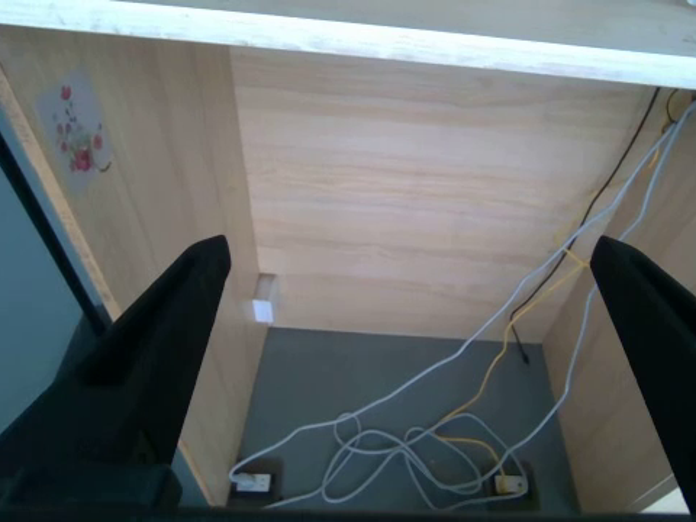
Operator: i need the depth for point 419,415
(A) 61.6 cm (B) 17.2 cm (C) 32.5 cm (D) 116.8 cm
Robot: D
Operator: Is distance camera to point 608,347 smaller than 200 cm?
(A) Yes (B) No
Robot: A
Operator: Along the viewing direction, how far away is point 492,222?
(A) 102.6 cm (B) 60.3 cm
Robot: A
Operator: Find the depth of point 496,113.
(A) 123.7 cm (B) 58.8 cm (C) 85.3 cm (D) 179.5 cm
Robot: C
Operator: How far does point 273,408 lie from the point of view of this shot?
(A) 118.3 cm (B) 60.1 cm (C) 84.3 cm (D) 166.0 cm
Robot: A
